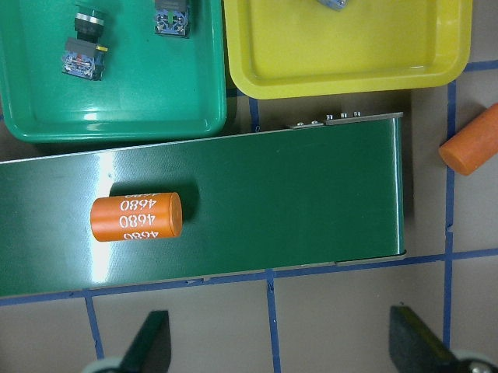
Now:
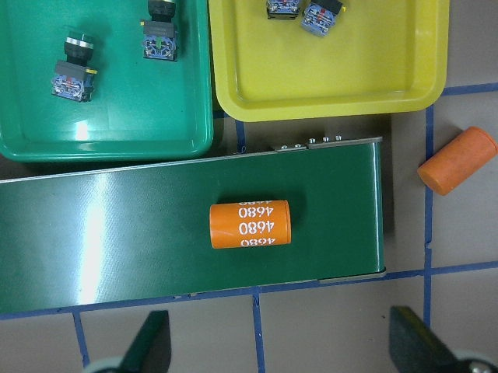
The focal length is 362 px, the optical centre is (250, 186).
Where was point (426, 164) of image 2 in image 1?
[448, 142]
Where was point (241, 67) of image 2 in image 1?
[255, 43]
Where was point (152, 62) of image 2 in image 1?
[164, 39]
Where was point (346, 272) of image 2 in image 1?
[365, 254]
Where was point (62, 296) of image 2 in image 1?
[72, 279]
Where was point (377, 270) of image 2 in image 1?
[397, 252]
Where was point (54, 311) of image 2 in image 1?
[65, 296]
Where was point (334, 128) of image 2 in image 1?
[352, 105]
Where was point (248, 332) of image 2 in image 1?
[262, 318]
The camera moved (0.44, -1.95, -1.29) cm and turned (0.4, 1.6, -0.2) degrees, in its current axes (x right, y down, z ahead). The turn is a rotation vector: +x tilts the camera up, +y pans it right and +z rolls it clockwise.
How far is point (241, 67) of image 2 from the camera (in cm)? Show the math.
Match in image 1: (255, 43)
Lens distortion: small
Corrected for the turn = (255, 43) rotated by (-0.4, -1.6, 0.2) degrees = (245, 46)
Shift in y = 46 - 67 = -21 px
Pixels from centre = 46 - 186 = -140 px
Depth = (focal length * move down - pixels from centre * move ahead) / shift = (362 * (-1.95) - (-140) * (-1.29)) / (-21) = (-705.9 - 180.6) / (-21) = -886.5 / (-21) = 42.2 cm
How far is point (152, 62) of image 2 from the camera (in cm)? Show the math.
Match in image 1: (164, 39)
Lens distortion: small
Corrected for the turn = (164, 39) rotated by (-0.4, -1.6, 0.2) degrees = (154, 41)
Shift in y = 41 - 62 = -21 px
Pixels from centre = 41 - 186 = -145 px
Depth = (focal length * move down - pixels from centre * move ahead) / shift = (362 * (-1.95) - (-145) * (-1.29)) / (-21) = (-705.9 - 187.05) / (-21) = -892.95 / (-21) = 42.5 cm
